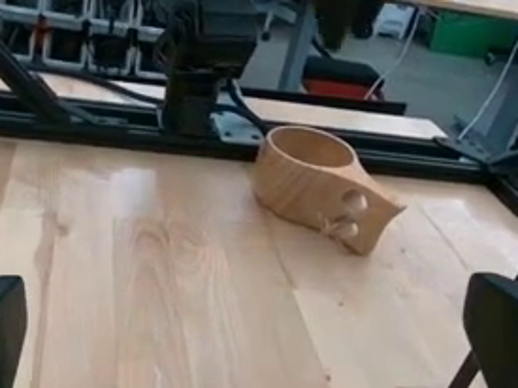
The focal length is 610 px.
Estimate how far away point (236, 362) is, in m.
0.406
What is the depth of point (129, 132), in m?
0.631
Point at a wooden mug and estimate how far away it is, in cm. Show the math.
Pixel: (315, 185)
Edge pixels: (260, 153), (391, 218)
Span in pixels = √((391 - 260)² + (218 - 153)²) = 146 px
Real span ≈ 13.0 cm
Depth = focal length × real span / span in pixels = 610 × 13.0 / 146 = 54.3 cm
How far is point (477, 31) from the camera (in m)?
4.364
